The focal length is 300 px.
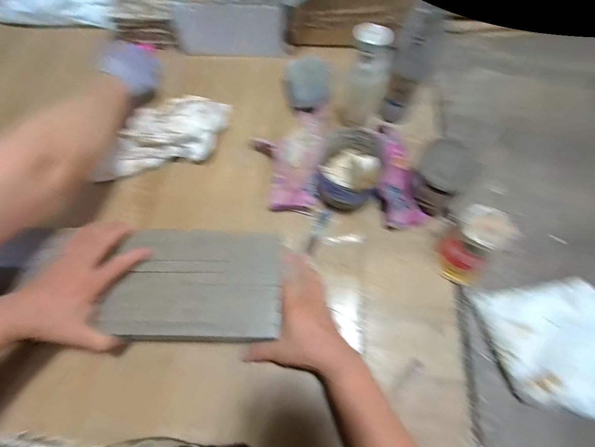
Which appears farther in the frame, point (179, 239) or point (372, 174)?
point (372, 174)

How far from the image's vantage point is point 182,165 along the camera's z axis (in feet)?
1.733

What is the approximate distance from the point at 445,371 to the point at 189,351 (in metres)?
0.338

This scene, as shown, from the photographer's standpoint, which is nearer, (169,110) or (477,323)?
(477,323)

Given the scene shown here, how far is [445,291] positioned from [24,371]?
0.579 metres

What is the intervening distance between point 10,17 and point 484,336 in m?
1.171

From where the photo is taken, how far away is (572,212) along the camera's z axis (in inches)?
18.62

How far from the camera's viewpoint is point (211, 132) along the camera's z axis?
503 millimetres

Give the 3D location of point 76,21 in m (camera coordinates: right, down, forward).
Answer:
(-0.501, -0.458, 0.674)

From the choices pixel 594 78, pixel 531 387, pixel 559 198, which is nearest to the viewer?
pixel 531 387

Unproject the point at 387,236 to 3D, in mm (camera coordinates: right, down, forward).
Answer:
(139, 21, 460)

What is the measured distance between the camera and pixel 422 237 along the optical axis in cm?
45.2

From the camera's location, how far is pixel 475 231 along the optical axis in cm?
36.4

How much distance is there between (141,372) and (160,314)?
0.351 ft

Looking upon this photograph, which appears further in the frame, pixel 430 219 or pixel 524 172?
pixel 524 172

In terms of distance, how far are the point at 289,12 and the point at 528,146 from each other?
517 millimetres

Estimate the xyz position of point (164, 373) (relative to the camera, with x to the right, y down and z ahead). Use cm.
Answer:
(-17.8, 20.0, 39.5)

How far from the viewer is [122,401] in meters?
0.385

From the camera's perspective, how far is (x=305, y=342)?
13.66 inches

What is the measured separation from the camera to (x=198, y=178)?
0.522 m

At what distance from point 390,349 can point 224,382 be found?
0.728 ft

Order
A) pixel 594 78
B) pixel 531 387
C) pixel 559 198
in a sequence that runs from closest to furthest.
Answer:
pixel 531 387, pixel 559 198, pixel 594 78

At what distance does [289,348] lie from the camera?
351 mm
